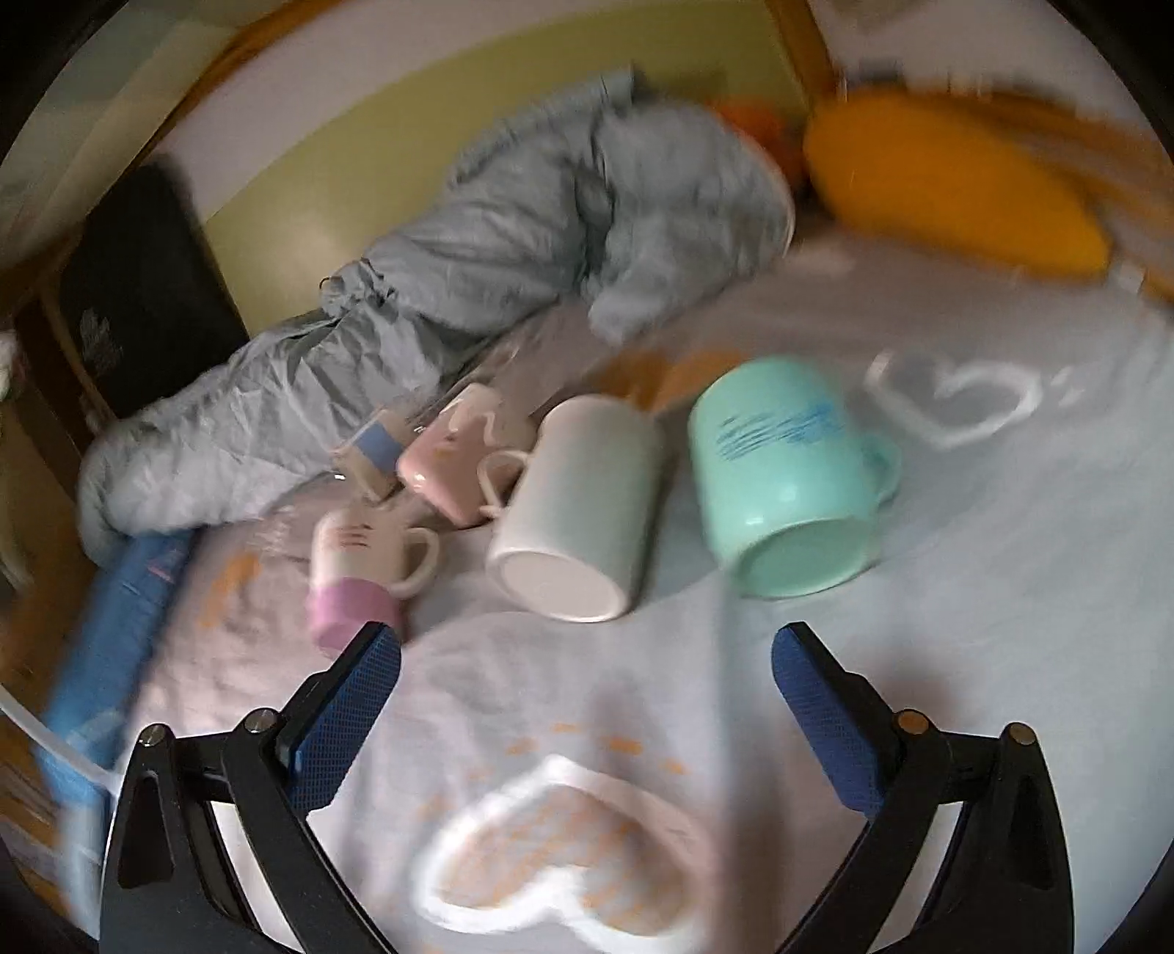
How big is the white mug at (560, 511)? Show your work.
Real size ≈ 13.1 cm
Endpoints: (541, 614), (583, 395)
Size in pixels = sqrt((583 - 541)^2 + (614 - 395)^2) = 223 px
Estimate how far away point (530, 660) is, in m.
0.239
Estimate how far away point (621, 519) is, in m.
0.229
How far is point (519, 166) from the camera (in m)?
0.537
